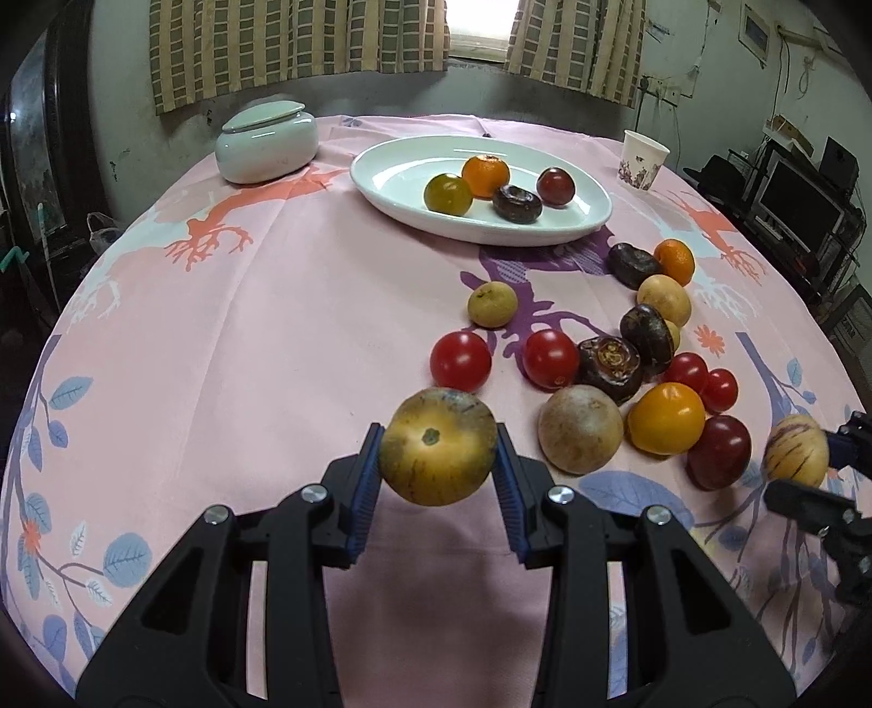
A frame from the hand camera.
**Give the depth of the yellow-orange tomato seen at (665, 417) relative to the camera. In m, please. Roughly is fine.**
Approximately 0.13 m.

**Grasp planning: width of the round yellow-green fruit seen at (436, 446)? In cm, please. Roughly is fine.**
Probably around 4 cm.

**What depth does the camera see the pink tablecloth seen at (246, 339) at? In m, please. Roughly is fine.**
Maybe 0.17 m.

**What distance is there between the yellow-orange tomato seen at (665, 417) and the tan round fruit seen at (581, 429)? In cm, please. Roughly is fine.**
About 5 cm, straight-line.

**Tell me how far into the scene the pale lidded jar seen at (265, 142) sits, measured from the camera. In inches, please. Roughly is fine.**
Roughly 11 in.

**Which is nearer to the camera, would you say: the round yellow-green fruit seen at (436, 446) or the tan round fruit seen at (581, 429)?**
The round yellow-green fruit is in front.

